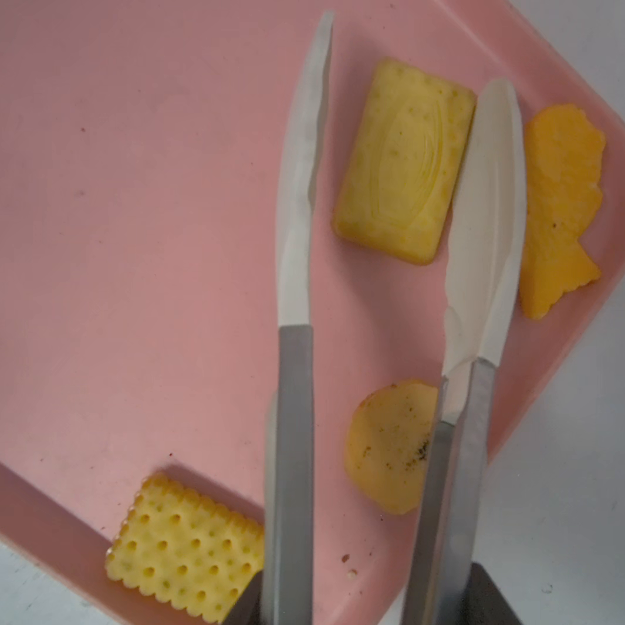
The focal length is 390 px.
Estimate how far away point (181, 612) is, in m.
0.129
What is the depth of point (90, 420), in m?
0.131
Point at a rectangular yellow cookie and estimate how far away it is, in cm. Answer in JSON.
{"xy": [398, 184], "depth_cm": 13.2}
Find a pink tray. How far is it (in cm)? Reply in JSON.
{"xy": [15, 165], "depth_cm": 12.8}
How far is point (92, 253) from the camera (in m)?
0.131
